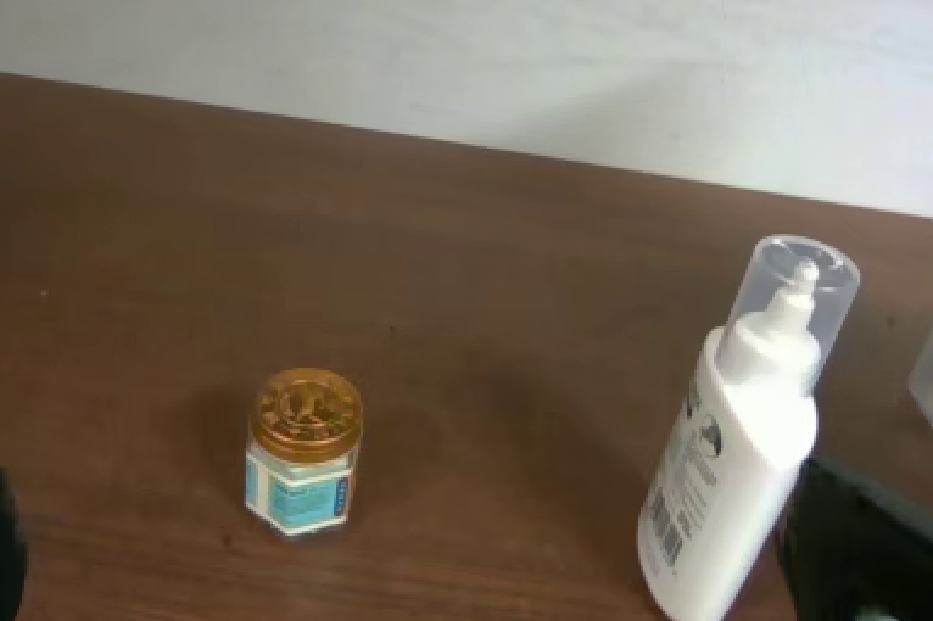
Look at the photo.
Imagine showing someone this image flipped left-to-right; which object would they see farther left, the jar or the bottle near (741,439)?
the bottle
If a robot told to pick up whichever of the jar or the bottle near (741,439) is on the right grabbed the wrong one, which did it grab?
the jar
